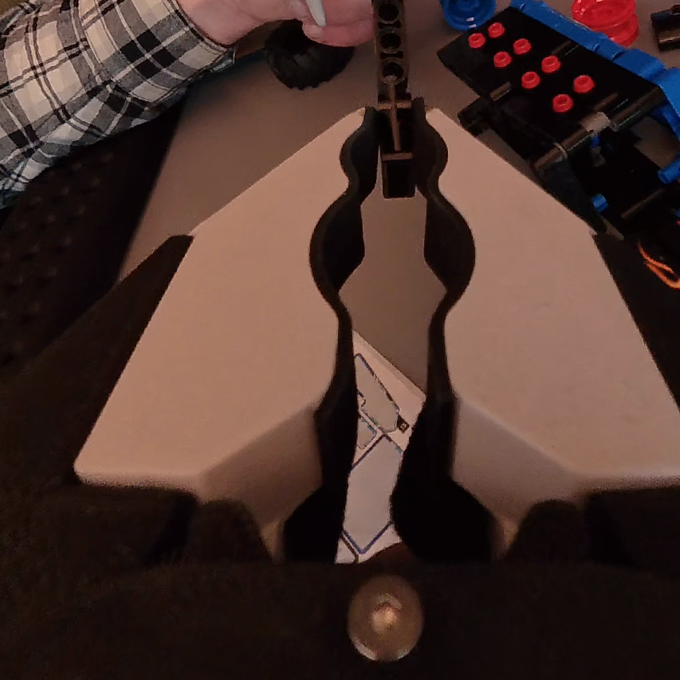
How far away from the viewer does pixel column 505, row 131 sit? about 7.5 in
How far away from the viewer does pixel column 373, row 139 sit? about 4.8 in
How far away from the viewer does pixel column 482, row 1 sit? about 12.9 in
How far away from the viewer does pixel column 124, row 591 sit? about 2.3 in
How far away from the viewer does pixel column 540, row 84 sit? about 7.1 in
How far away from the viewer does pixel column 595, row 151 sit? about 6.7 in
